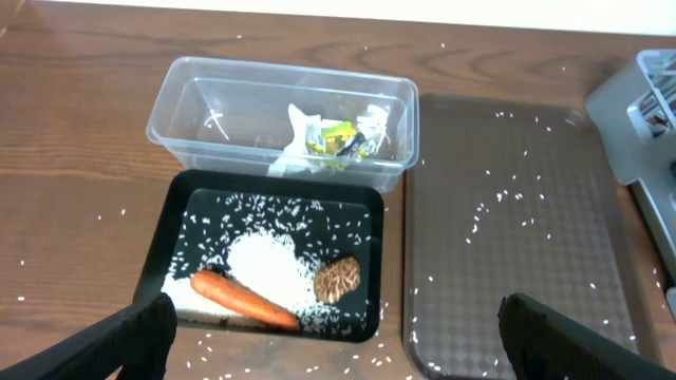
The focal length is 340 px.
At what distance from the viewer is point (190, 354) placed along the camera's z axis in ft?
1.271

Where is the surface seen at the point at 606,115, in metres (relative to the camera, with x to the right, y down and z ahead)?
(0.411, -0.116, 0.524)

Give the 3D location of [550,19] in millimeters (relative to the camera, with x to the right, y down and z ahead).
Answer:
(385, -313, 621)

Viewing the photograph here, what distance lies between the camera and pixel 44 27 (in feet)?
1.928

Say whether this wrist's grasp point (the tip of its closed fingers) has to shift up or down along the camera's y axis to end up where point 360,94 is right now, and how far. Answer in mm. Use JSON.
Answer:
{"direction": "up", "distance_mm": 163}

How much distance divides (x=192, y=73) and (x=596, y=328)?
0.607m

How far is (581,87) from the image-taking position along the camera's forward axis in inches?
22.89

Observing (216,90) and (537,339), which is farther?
(216,90)

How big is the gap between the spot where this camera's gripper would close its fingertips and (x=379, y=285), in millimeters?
323

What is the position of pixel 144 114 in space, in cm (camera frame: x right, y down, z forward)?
(-30.1, -11.6, 52.1)

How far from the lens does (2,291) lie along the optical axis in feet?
1.335

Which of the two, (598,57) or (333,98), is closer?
(333,98)

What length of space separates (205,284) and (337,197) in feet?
0.638

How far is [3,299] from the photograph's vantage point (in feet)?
1.324

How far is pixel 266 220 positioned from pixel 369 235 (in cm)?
13.7

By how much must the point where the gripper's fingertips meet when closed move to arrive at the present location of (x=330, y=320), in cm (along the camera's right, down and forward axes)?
(-1.2, 12.0, 31.1)

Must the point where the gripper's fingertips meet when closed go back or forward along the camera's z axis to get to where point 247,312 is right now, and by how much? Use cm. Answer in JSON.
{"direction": "forward", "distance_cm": 29.5}

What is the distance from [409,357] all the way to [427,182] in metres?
0.229

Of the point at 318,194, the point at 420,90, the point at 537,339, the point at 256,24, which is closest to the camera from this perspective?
the point at 537,339

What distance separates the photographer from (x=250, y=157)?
0.401 m

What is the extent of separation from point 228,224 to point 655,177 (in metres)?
0.570

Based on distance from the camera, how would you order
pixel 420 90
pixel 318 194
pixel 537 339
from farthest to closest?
1. pixel 420 90
2. pixel 318 194
3. pixel 537 339

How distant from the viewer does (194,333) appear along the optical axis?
397mm

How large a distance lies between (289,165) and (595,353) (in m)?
0.366

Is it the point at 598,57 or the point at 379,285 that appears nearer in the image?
the point at 379,285

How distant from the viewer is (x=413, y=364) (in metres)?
0.391

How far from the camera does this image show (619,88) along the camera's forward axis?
50.3 cm
